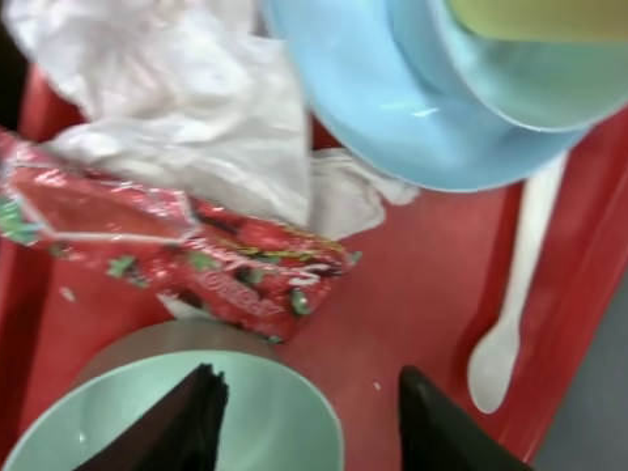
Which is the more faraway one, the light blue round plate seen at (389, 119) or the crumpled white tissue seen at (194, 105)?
light blue round plate
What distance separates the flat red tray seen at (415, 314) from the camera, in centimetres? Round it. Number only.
22
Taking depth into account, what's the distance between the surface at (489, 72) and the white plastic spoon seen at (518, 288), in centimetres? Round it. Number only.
11
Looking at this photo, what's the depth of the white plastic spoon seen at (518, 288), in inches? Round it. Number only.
9
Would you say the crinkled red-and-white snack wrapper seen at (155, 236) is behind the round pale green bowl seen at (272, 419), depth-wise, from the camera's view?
nope
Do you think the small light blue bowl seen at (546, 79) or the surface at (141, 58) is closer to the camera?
surface at (141, 58)
